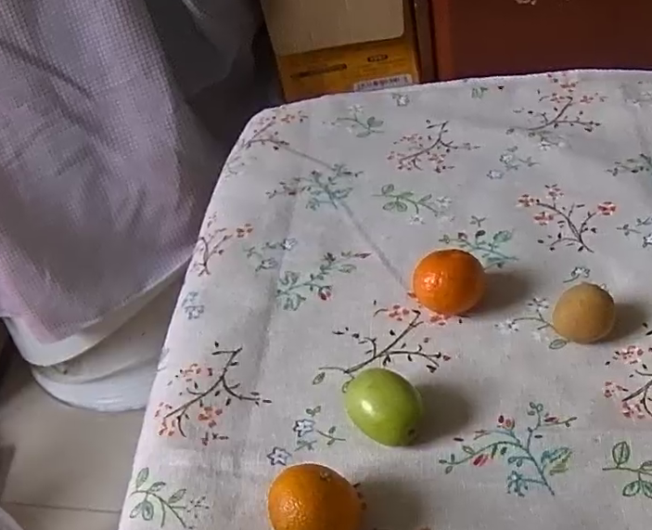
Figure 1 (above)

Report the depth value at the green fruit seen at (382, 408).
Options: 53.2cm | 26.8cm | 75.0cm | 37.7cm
26.8cm
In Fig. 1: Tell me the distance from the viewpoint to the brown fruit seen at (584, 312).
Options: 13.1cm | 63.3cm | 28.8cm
28.8cm
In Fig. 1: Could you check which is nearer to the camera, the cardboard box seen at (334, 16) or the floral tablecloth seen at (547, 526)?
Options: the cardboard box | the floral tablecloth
the floral tablecloth
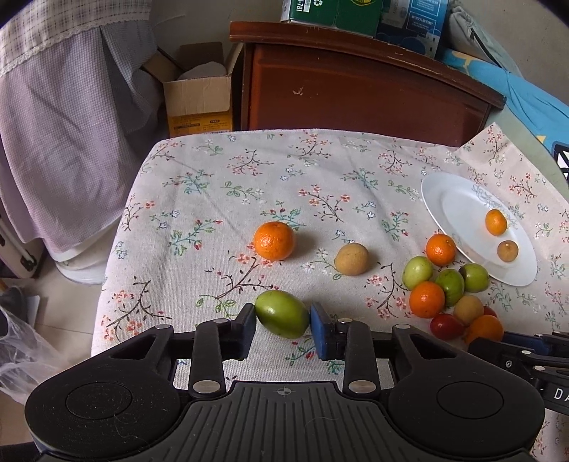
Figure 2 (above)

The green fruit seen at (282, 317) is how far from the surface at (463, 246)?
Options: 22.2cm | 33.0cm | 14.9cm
22.2cm
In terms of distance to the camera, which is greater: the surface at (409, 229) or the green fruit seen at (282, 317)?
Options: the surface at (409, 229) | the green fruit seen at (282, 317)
the surface at (409, 229)
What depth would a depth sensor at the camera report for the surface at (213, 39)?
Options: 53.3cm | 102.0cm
53.3cm
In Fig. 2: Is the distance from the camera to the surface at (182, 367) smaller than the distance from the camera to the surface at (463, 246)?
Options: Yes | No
Yes
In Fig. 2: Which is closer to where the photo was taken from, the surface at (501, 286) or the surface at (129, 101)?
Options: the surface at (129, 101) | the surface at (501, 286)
the surface at (501, 286)
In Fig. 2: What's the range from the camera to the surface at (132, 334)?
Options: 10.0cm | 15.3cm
15.3cm
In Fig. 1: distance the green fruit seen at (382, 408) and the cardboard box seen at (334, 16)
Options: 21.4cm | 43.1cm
43.1cm
